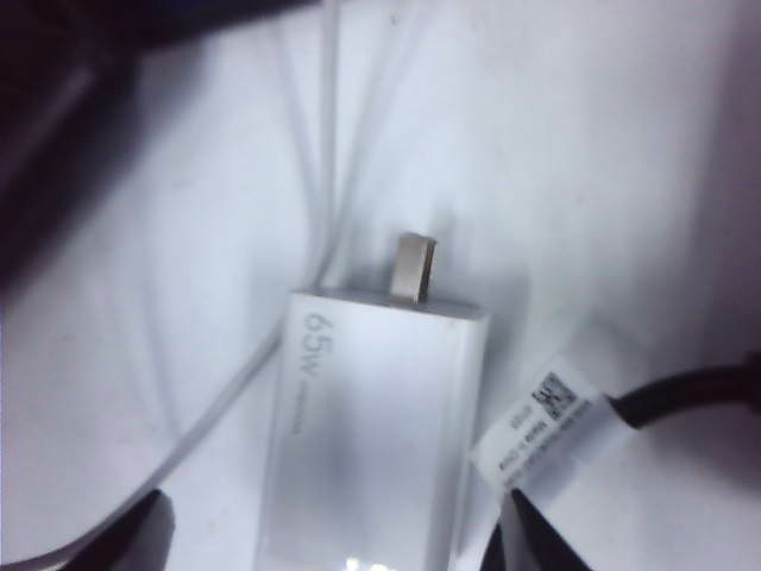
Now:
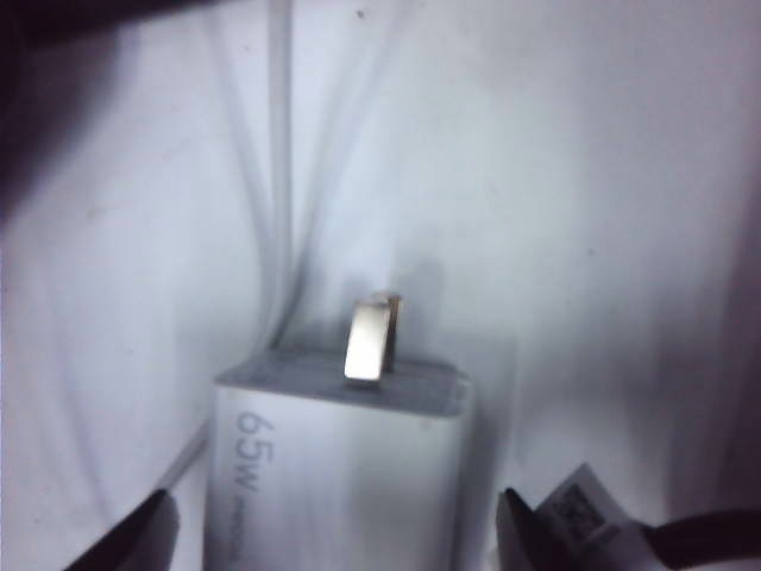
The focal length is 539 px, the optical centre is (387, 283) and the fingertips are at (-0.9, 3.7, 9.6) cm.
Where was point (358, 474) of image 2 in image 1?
[397, 363]
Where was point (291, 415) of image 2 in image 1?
[348, 316]
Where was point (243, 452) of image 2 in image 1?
[308, 346]
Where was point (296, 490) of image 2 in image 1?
[348, 375]
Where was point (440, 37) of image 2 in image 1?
[458, 32]
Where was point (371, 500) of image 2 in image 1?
[407, 384]
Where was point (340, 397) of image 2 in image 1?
[386, 305]
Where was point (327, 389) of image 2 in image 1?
[376, 301]
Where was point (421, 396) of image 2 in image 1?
[450, 310]
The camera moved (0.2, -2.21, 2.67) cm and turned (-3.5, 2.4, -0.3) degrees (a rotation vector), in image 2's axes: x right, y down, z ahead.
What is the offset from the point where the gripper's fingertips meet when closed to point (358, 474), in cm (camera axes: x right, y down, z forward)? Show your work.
In image 1: (397, 363)
Lens distortion: small
Corrected for the turn = (397, 363) rotated by (3.5, -2.4, 0.3) degrees = (374, 330)
Shift in y = 330 − 474 = -144 px
Pixels from centre = 330 − 283 = 47 px
Depth = (focal length × move down − pixels from centre × move ahead) / shift = (539 × (-2.21) − 47 × 2.67) / (-144) = (-1191.19 − 125.49) / (-144) = -1316.68 / (-144) = 9.1 cm
Right of the camera = (x − centre x) × depth / focal length = (358 − 387) × 9.1 / 539 = -0.5 cm
Down from the camera = (y − centre y) × depth / focal length = (474 − 283) × 9.1 / 539 = 3.2 cm
Offset = (right, down, depth) − fingertips = (-0.5, 3.2, 9.1) − (-0.9, 3.7, 9.6) = (0.4, -0.5, -0.5) cm
Would the fingertips close on that exact spot? yes
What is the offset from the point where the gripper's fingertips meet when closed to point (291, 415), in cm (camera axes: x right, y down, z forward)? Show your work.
In image 1: (348, 316)
Lens distortion: small
Corrected for the turn = (348, 316) rotated by (3.5, -2.4, 0.3) degrees = (325, 283)
Shift in y = 283 − 415 = -132 px
Pixels from centre = 283 − 283 = 0 px
Depth = (focal length × move down − pixels from centre × move ahead) / shift = (539 × (-2.21) − 0 × 2.67) / (-132) = (-1191.19 − 0) / (-132) = -1191.19 / (-132) = 9.0 cm
Right of the camera = (x − centre x) × depth / focal length = (291 − 387) × 9.0 / 539 = -1.6 cm
Down from the camera = (y − centre y) × depth / focal length = (415 − 283) × 9.0 / 539 = 2.2 cm
Offset = (right, down, depth) − fingertips = (-1.6, 2.2, 9.0) − (-0.9, 3.7, 9.6) = (-0.7, -1.5, -0.6) cm
Would the fingertips close on that exact spot? maybe
